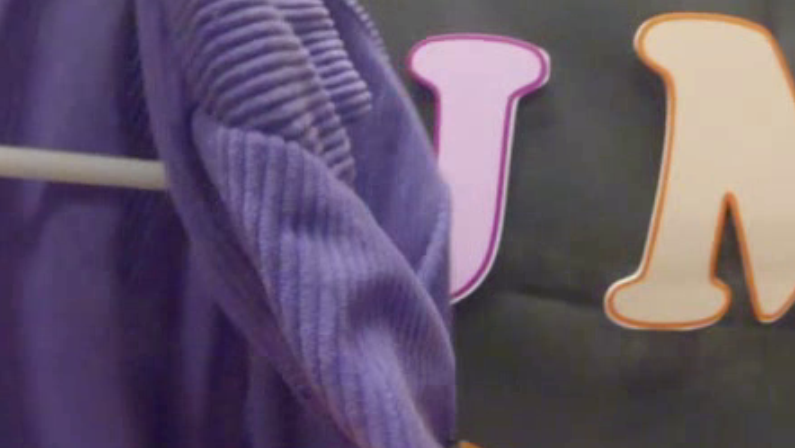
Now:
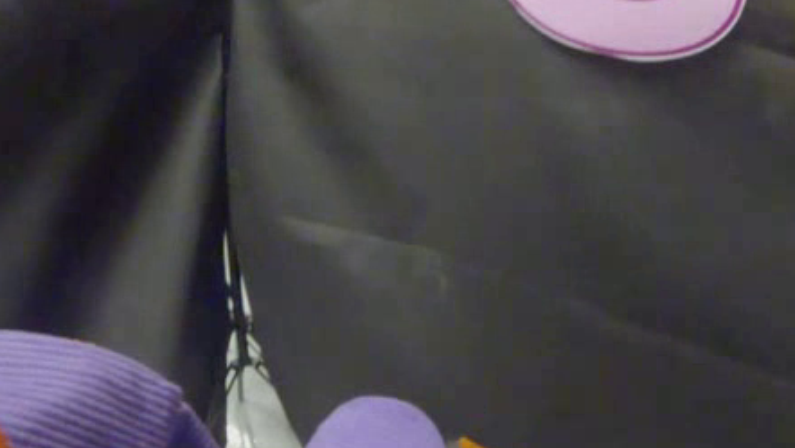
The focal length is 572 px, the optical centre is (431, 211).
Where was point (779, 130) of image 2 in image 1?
[542, 374]
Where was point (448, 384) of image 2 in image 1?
out of view
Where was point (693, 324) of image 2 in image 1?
out of view
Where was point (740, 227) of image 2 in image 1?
out of view
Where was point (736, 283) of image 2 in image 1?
out of view
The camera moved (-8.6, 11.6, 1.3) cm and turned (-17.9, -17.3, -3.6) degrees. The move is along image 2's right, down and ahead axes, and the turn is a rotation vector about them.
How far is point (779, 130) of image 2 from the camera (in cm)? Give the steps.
Same point in image 1: (542, 374)
Lens distortion: too large to triangulate
Estimated depth ≈ 47.8 cm
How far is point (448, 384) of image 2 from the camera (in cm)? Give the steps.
Same point in image 1: out of view, so can't triangulate
Estimated depth ≈ 67.4 cm
